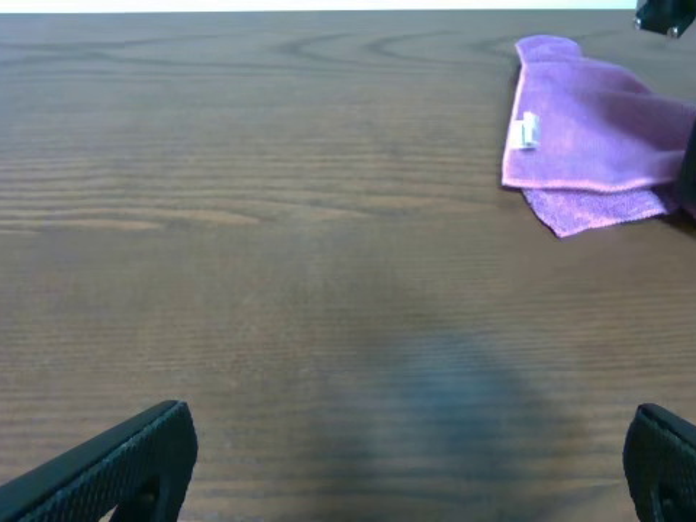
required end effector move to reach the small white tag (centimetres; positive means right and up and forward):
(+9, +0, +31)
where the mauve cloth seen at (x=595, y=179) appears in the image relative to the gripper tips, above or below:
above
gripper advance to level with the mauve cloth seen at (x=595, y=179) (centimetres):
26
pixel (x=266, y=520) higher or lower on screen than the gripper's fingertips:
lower
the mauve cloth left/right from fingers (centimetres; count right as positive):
+14
